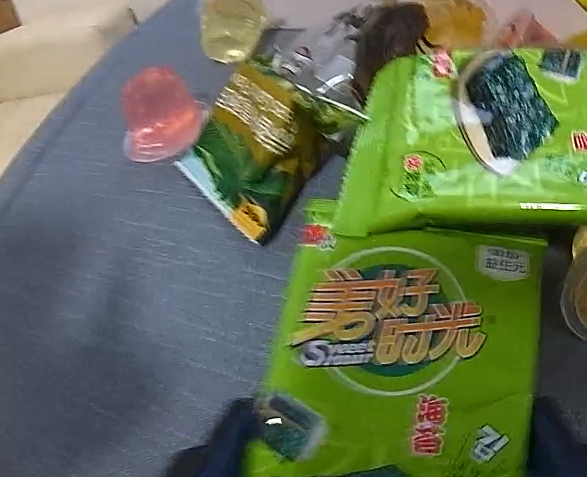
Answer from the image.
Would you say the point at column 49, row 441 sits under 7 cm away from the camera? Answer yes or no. No.
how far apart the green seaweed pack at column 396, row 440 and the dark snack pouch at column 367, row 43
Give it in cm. 15.5 cm.
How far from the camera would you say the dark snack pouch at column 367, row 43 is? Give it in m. 0.173 m.
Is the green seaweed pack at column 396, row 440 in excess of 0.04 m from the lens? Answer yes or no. Yes.
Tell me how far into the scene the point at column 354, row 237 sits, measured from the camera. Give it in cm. 12.9 cm.
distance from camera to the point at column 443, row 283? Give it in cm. 11.4 cm.
